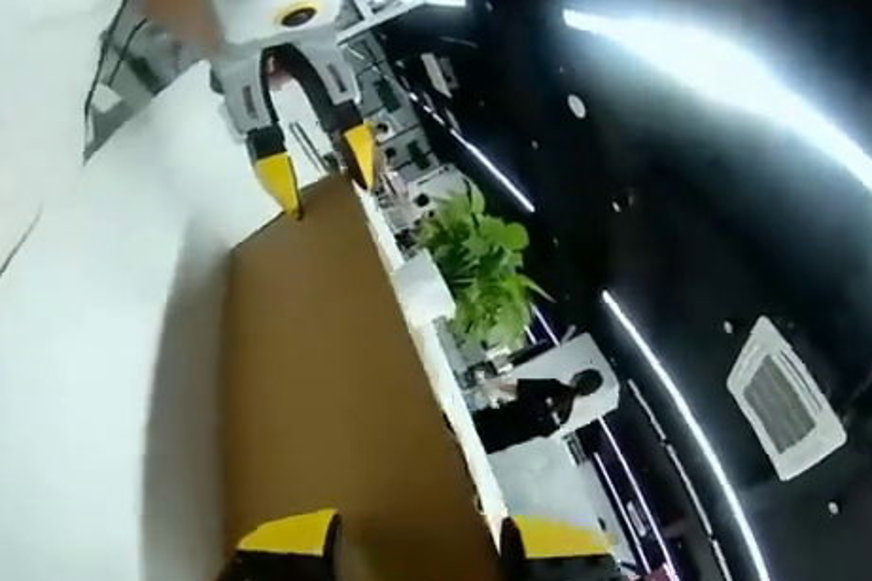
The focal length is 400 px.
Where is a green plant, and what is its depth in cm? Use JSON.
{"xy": [477, 248], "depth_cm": 78.9}
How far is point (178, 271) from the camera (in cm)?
22.1
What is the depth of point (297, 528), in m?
0.096
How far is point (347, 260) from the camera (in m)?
0.217
